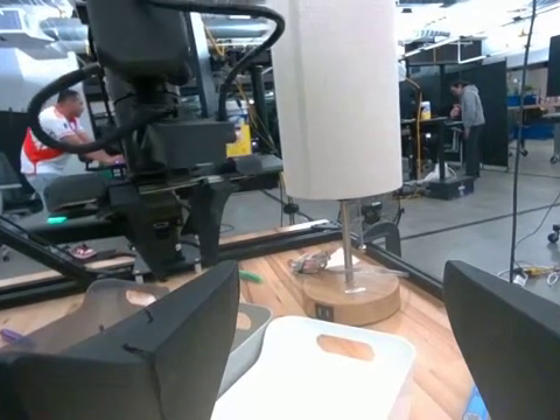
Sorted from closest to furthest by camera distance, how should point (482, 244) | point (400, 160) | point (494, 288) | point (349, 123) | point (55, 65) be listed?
point (494, 288) < point (349, 123) < point (400, 160) < point (482, 244) < point (55, 65)

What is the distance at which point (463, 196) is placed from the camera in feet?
15.29

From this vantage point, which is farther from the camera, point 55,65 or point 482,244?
point 55,65

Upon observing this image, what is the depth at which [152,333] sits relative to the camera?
6.5cm

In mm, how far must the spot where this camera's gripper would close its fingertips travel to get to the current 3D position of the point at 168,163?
212

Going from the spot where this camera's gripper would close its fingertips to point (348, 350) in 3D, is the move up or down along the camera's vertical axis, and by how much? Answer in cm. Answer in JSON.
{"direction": "down", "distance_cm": 11.3}

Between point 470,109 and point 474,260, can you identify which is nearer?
point 474,260

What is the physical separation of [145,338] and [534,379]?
0.233ft

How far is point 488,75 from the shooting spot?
4.33m

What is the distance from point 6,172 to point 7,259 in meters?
0.97

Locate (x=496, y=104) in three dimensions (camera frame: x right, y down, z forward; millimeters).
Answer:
(2573, -1258, 4293)

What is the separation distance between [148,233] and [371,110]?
0.26 m

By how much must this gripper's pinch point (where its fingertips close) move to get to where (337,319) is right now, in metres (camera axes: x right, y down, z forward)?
(0.057, 0.123, 0.379)

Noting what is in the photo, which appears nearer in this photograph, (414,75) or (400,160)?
(400,160)

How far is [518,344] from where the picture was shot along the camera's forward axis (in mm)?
71

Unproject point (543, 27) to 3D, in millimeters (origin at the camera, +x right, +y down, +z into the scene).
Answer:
(3077, -2140, 4172)

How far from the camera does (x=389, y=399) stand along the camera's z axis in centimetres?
24.4

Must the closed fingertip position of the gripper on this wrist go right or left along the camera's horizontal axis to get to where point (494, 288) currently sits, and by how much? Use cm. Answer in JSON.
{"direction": "right", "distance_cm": 3.0}

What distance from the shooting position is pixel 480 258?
2.82 metres

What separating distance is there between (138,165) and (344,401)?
25.5 centimetres

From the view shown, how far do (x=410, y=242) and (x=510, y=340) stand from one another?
349.6cm

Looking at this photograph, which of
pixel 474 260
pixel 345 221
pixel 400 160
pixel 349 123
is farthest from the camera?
pixel 474 260

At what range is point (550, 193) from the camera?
417.0cm

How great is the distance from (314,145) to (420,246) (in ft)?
10.02

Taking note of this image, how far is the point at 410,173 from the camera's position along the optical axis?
527.0 cm

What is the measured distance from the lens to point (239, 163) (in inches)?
14.53

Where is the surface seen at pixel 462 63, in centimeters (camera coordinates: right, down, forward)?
(241.5, -193.8, 481.1)
